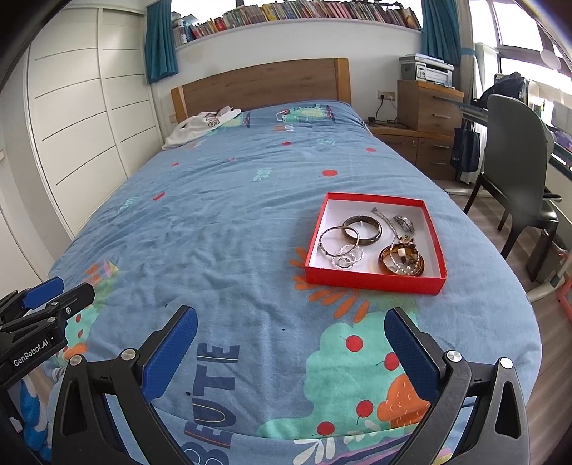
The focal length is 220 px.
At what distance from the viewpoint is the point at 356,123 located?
1214 mm

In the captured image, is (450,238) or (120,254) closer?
(450,238)

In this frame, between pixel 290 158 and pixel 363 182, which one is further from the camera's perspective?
pixel 290 158

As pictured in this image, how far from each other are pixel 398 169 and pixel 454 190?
1267mm

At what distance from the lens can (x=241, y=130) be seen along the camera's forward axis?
1248mm

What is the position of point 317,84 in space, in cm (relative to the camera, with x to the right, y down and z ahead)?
(21.2, -130.0, 144.9)

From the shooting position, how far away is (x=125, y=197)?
0.714 meters

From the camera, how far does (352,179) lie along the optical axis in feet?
1.786

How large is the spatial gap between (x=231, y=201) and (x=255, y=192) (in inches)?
2.59

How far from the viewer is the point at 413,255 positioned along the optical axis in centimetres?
31.1

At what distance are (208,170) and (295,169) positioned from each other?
33.0cm

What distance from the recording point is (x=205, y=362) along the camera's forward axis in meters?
0.239

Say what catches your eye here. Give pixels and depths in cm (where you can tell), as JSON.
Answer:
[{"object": "white garment", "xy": [200, 123], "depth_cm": 131.5}, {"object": "wooden headboard", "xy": [265, 84], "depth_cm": 145.8}, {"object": "dark bangle", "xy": [362, 224]}, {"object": "chain", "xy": [384, 218]}, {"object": "bed", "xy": [232, 200], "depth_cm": 52.4}, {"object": "thin silver hoop", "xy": [338, 241]}]

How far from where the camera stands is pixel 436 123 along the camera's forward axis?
50.00 inches

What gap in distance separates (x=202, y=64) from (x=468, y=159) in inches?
91.30

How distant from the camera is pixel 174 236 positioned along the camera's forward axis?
0.441 meters

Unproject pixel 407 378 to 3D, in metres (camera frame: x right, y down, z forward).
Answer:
(0.132, 0.153, 0.191)

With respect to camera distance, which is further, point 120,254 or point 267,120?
point 267,120
